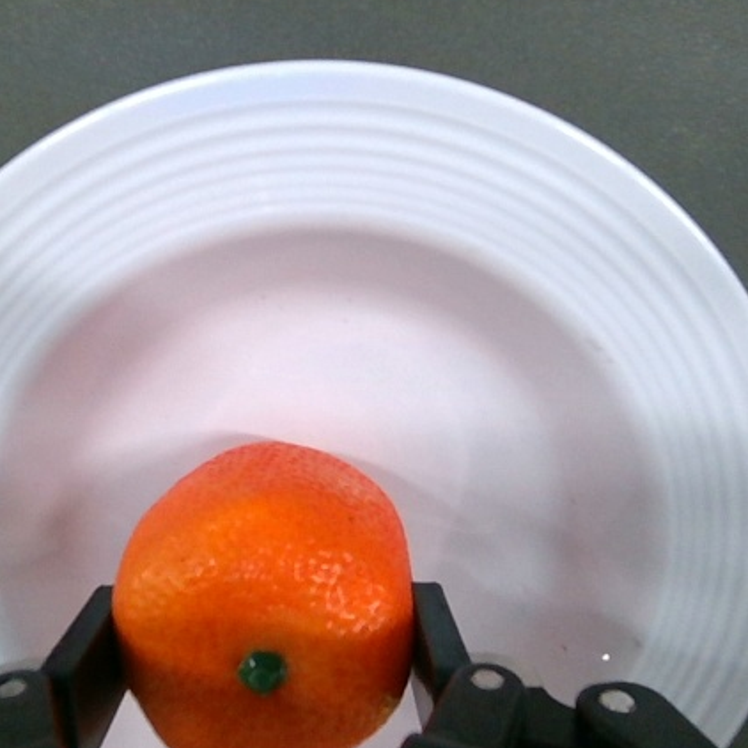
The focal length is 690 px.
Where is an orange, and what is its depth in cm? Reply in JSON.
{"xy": [263, 598], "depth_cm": 12.6}
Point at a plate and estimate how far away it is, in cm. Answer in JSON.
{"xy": [385, 266], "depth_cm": 16.1}
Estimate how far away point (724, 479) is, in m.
0.159
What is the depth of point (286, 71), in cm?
13.6
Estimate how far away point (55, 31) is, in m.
0.161
